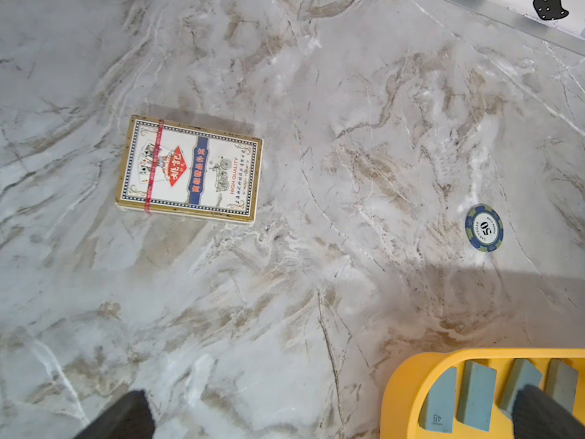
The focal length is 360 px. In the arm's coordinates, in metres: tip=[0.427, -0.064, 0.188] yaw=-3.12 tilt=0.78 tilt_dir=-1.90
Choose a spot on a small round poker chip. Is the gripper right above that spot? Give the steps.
Small round poker chip: at (483, 228)
Where the gripper would land: (253, 340)
Gap right in the picture ~ 0.200 m
Gap up in the picture ~ 0.084 m
Picture right, in the arm's axes = (cos(yaw), sin(yaw)) = (cos(-3.12), sin(-3.12)) = (-1.000, -0.022)
Picture up, in the arm's axes = (-sin(yaw), cos(yaw)) = (0.022, -1.000)
Move = gap right * picture right + gap up * picture up = 0.200 * (-1.000, -0.022) + 0.084 * (0.022, -1.000) = (-0.198, -0.088) m
Target = tip + move = (0.427, -0.064) + (-0.198, -0.088) = (0.229, -0.152) m
Distance to move = sqrt((-0.198)**2 + (-0.088)**2) = 0.217 m
Lined up (within 0.02 m)? 0.217 >= 0.02, so no
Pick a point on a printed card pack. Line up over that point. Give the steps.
Printed card pack: at (190, 170)
Where the gripper would land: (253, 340)
Gap right in the picture ~ -0.050 m
Gap up in the picture ~ 0.105 m
Picture right, in the arm's axes = (cos(yaw), sin(yaw)) = (cos(-3.12), sin(-3.12)) = (-1.000, -0.022)
Picture up, in the arm's axes = (-sin(yaw), cos(yaw)) = (0.022, -1.000)
Move = gap right * picture right + gap up * picture up = -0.050 * (-1.000, -0.022) + 0.105 * (0.022, -1.000) = (0.052, -0.104) m
Target = tip + move = (0.427, -0.064) + (0.052, -0.104) = (0.479, -0.168) m
Distance to move = sqrt(0.052**2 + (-0.104)**2) = 0.116 m
Lined up before moving (within 0.02 m)? 0.116 >= 0.02, so no
